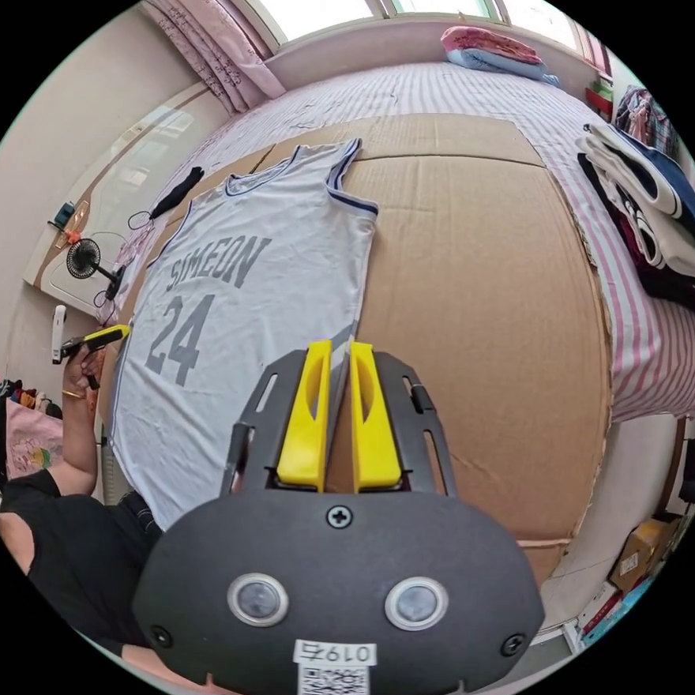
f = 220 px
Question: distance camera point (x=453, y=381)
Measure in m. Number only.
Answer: 0.185

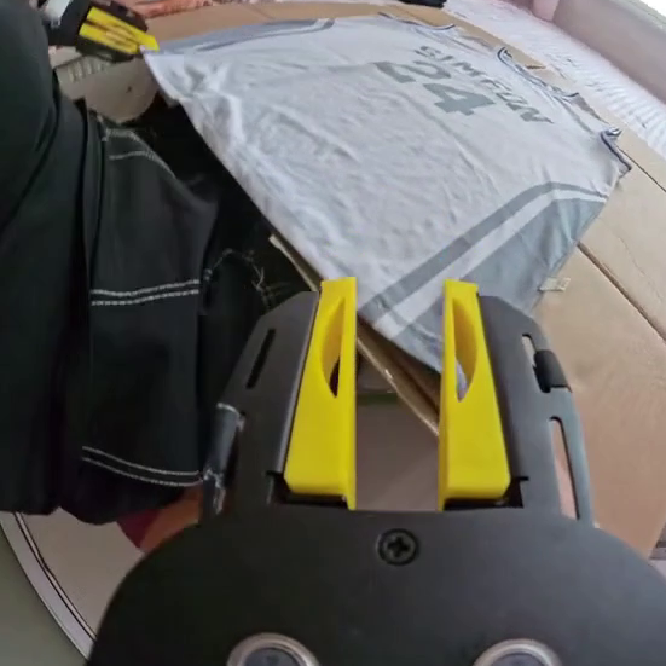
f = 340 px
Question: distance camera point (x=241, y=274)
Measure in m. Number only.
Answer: 0.292

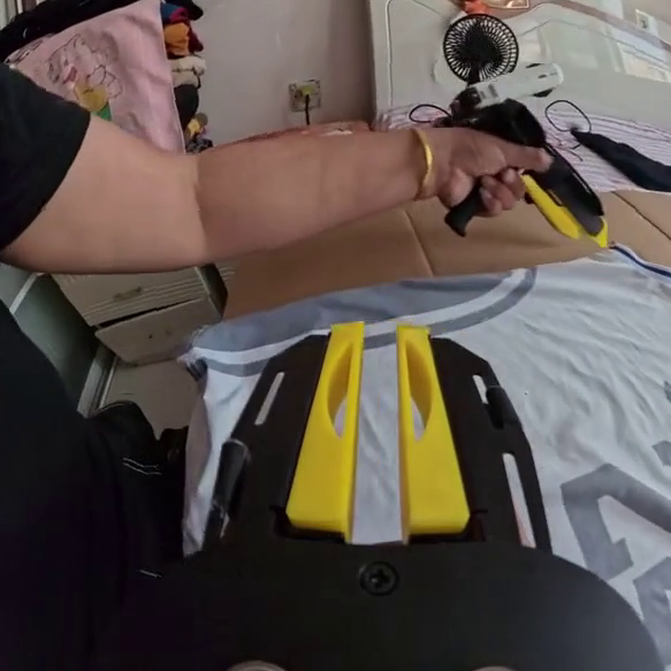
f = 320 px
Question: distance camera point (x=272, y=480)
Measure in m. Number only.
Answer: 0.068

